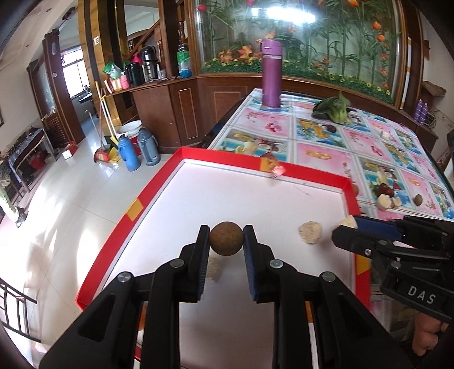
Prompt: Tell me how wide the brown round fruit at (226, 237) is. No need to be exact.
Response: 22 mm.

